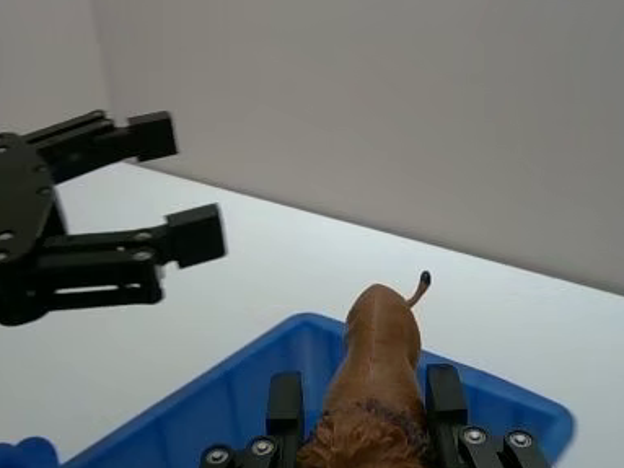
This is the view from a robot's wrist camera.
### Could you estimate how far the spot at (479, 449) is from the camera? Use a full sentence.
From the lens, the spot at (479, 449) is about 135 mm away.

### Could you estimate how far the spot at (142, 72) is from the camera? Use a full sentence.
From the lens, the spot at (142, 72) is about 827 mm away.

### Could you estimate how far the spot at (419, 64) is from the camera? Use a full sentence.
From the lens, the spot at (419, 64) is about 568 mm away.

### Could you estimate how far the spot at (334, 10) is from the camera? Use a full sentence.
From the lens, the spot at (334, 10) is about 602 mm away.

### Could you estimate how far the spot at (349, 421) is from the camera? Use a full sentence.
From the lens, the spot at (349, 421) is about 145 mm away.

